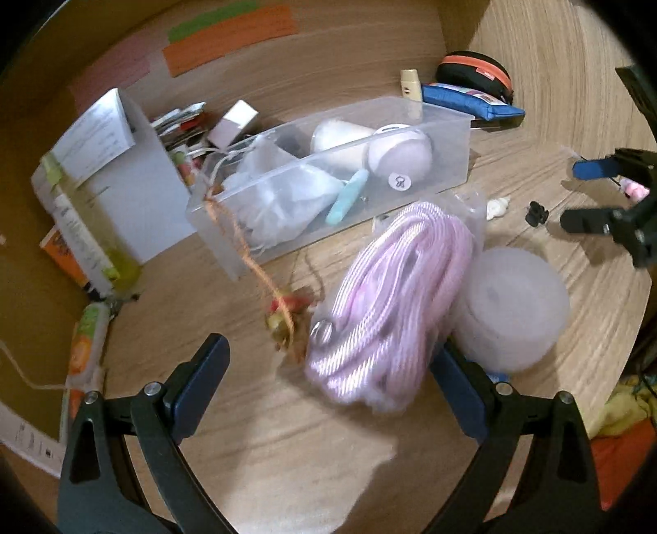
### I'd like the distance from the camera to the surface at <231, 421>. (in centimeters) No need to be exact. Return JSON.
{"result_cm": 12}

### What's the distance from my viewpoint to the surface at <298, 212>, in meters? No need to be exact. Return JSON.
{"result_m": 0.19}

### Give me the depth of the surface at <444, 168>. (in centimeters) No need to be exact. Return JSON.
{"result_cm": 21}

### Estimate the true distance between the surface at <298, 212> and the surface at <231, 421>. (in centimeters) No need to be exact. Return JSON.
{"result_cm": 15}

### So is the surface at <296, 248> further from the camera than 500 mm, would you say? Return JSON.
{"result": false}

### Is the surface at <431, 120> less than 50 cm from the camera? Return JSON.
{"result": true}

